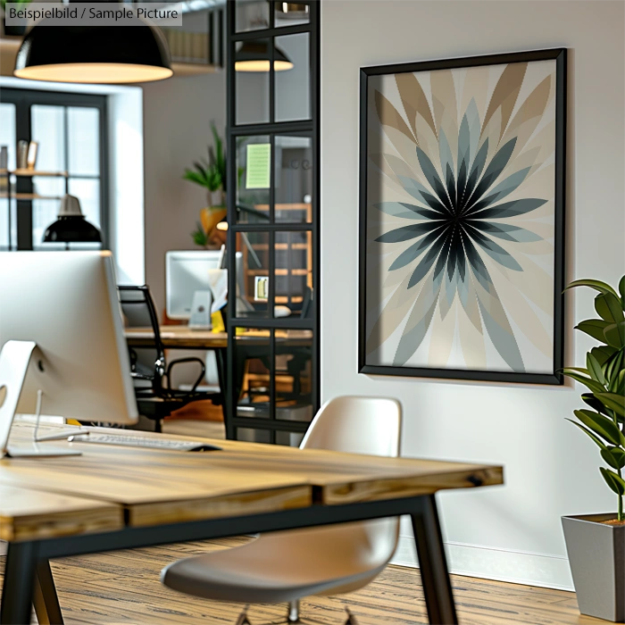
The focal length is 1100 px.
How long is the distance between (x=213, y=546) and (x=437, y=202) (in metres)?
1.75

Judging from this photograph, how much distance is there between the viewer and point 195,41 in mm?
9461

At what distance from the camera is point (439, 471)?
2.27 metres

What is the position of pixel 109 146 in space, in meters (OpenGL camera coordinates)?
(-1.79, 1.46, -9.70)

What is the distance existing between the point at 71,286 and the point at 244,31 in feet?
9.42

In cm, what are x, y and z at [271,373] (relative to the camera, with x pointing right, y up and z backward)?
(-18, -27, -492)

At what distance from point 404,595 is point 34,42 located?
2.31m

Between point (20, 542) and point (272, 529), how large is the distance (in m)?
0.49

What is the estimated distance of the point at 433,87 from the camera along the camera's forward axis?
4.36 m

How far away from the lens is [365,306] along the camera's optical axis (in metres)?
4.55

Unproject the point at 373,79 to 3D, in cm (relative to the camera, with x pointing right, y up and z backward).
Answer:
(25, 95, -451)

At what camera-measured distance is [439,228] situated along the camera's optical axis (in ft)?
14.3

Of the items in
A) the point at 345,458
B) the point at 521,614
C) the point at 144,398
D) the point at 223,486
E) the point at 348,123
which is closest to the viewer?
the point at 223,486

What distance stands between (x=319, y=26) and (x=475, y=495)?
2078 mm

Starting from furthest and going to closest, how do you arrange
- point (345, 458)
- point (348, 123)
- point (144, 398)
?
point (144, 398)
point (348, 123)
point (345, 458)

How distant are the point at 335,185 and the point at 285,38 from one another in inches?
29.0

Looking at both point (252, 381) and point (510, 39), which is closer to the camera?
point (510, 39)

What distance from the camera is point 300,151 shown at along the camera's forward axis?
484 cm

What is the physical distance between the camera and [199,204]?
9.88 meters

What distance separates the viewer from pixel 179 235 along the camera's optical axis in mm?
9695

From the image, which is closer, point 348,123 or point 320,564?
point 320,564

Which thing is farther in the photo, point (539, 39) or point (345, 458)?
point (539, 39)

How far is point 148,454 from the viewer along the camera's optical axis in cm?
253
